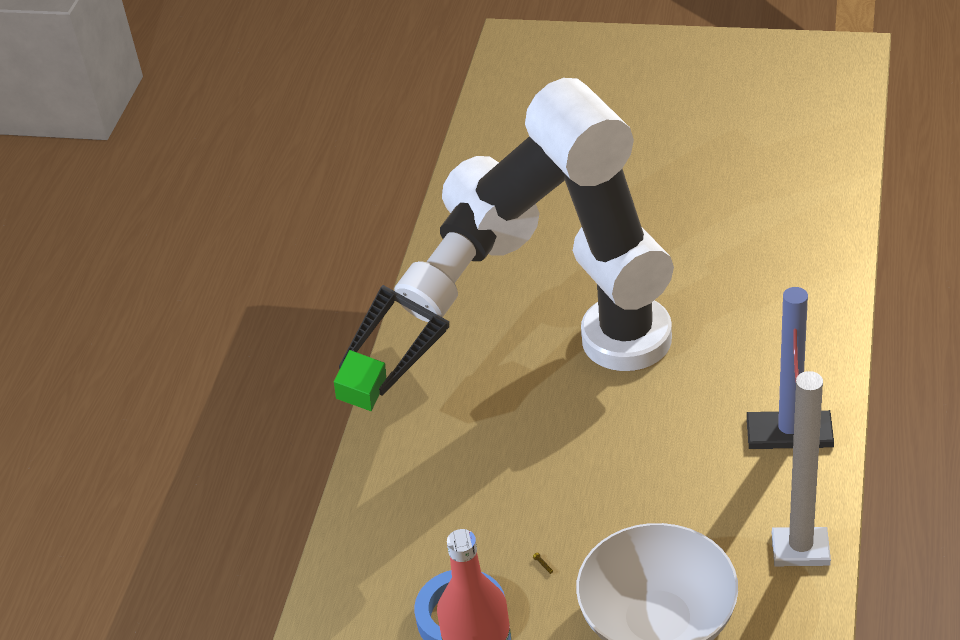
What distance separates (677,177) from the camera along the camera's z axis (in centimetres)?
266.7

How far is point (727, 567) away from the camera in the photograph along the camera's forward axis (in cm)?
205.8

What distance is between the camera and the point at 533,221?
2.33 m

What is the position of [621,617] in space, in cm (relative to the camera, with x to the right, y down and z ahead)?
(16.9, 35.4, 208.1)

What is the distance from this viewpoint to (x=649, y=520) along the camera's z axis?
7.184ft

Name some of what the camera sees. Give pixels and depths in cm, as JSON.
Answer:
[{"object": "bowl", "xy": [657, 585], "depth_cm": 210.9}, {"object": "block", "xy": [360, 380], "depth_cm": 219.0}]

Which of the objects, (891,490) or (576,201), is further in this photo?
(891,490)

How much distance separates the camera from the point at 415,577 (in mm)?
2159

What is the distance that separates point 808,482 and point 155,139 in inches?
88.74

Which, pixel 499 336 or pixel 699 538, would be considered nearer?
pixel 699 538

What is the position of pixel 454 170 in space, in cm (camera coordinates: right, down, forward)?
(-3.4, -20.1, 234.6)

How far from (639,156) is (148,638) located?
1.13m

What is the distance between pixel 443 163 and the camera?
9.008 ft

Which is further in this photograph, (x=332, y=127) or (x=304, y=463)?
(x=332, y=127)

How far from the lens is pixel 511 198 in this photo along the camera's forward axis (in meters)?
2.25

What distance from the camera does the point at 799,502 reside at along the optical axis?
2052 millimetres

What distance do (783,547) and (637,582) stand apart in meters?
0.18

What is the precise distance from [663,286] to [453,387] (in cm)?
32.1
